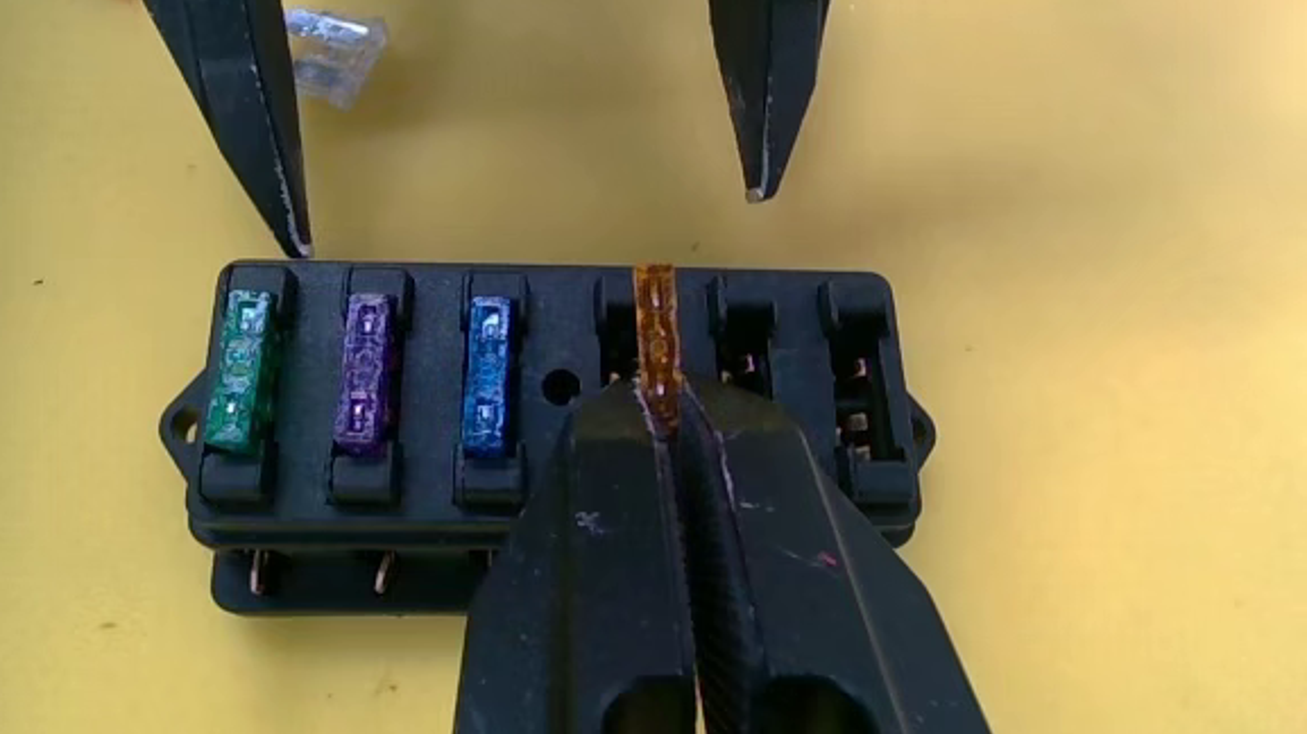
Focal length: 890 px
Question: How long is the green fuse at <243, 397>, as best you can tell (cm)?
Answer: 2.1 cm

Question: how far apart the green fuse at <243, 397> and the purple fuse at <368, 347>
Give it in cm.
Answer: 1.7 cm

